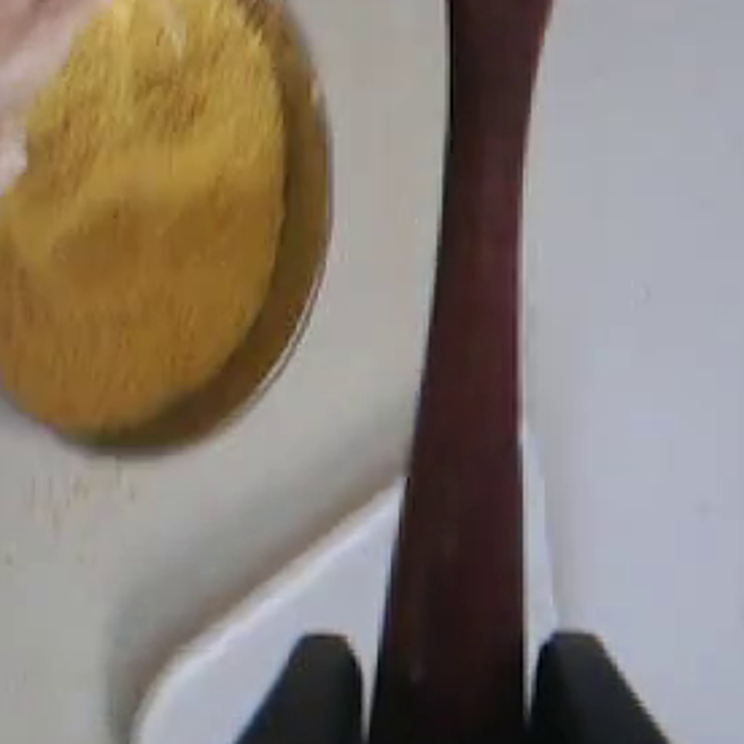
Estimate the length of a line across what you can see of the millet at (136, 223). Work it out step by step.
True size ≈ 13.0 cm
Endpoints: (30, 412), (254, 15)
Apparent size = √((254 − 30)² + (412 − 15)²) = 456 px
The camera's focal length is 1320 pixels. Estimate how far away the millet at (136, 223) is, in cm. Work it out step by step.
Depth = focal length × true size / apparent size = 1320 × 13.0 / 456 = 37.6 cm
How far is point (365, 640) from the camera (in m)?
0.555
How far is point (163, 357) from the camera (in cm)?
38.5
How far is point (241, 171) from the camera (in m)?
0.396
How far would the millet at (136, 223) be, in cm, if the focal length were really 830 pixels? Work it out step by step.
Depth = focal length × true size / apparent size = 830 × 13.0 / 456 = 23.7 cm
